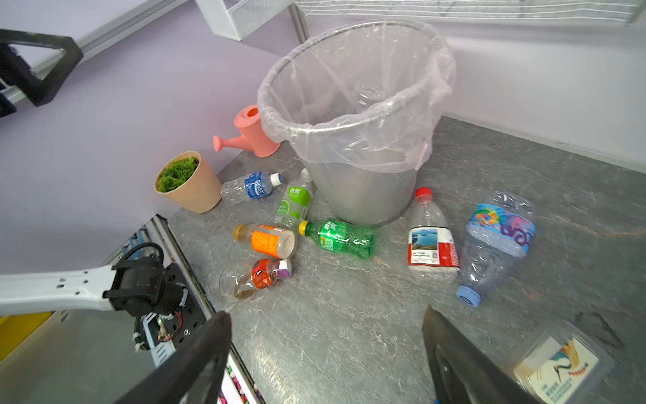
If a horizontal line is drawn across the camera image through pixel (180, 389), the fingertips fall above it.
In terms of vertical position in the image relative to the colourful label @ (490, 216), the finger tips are further down.
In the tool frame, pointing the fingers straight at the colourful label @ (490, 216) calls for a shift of 282 mm right and 115 mm down.
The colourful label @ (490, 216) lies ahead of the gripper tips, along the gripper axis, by 274 mm.
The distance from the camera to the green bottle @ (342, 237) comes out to 435 mm.
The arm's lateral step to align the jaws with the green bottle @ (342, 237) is 31 mm right.
